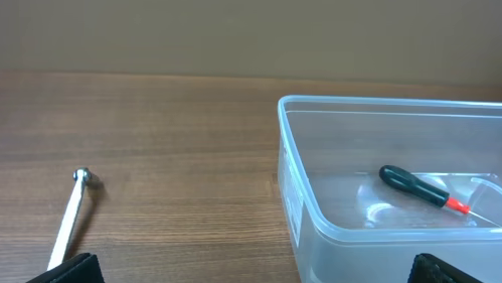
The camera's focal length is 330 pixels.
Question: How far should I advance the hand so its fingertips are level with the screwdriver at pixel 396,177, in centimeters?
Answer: 25.1

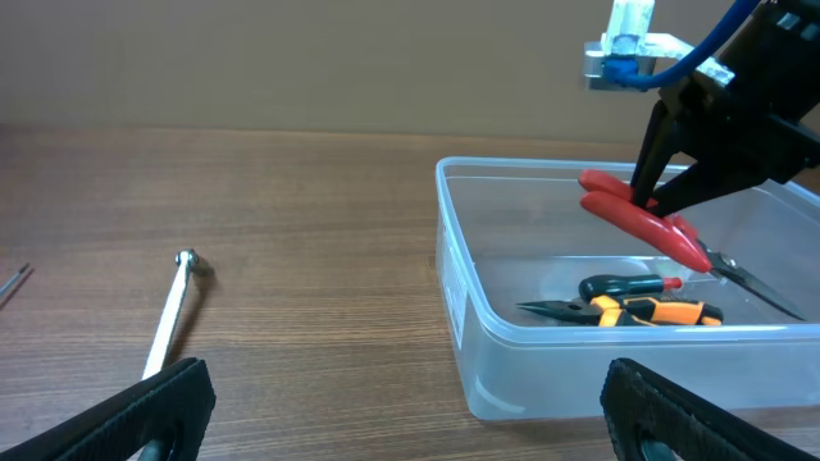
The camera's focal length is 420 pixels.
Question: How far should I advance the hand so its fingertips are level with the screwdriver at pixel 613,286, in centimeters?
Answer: 21.8

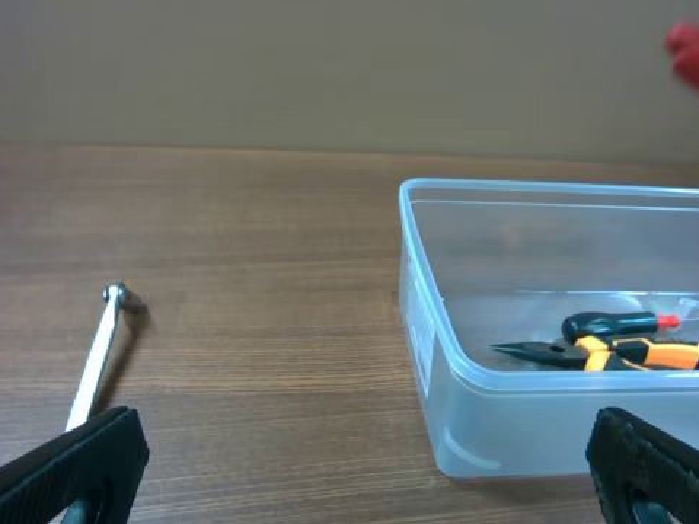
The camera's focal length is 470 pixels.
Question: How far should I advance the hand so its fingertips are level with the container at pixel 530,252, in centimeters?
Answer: 26.7

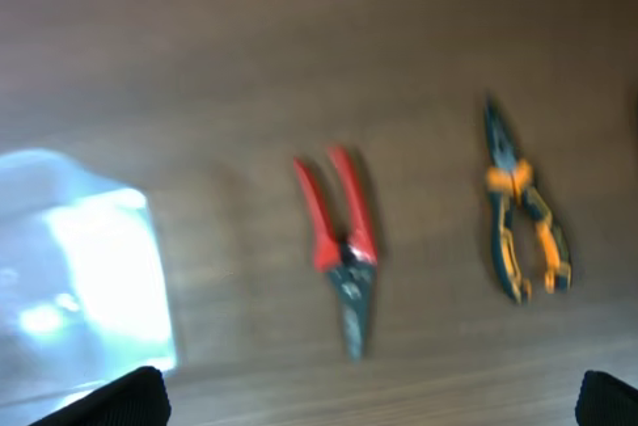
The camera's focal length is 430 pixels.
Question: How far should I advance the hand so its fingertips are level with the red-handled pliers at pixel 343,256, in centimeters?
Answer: 23.0

